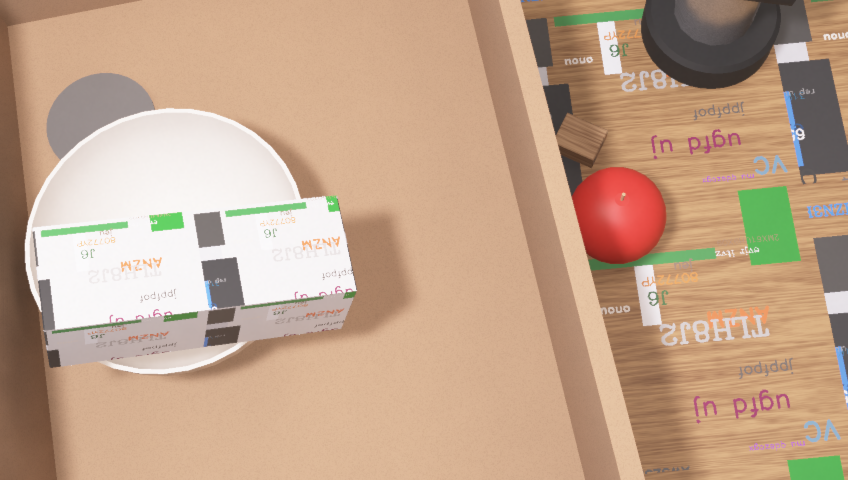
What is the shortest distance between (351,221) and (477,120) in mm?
129

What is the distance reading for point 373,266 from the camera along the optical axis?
0.984 metres

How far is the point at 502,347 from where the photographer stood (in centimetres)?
96.0

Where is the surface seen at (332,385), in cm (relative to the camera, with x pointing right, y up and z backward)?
(-6.7, -10.7, -95.5)

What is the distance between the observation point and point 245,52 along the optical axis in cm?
104.7

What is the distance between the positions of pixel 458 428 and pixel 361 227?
0.564 ft

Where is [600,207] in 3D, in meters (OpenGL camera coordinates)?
(0.126, 0.023, -0.930)

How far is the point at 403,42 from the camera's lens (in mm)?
1046

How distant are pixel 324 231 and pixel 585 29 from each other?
0.328m

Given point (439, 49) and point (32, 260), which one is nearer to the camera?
point (32, 260)

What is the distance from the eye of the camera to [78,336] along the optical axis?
0.797 m

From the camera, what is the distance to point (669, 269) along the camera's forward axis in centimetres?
97.9

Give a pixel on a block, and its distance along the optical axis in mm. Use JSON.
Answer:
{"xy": [580, 140], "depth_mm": 998}

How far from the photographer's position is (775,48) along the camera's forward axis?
3.405 ft

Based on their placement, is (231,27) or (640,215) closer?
(640,215)

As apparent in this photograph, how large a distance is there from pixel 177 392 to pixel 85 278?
0.185 meters

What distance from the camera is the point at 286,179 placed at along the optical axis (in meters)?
0.933

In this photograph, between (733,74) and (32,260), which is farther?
(733,74)
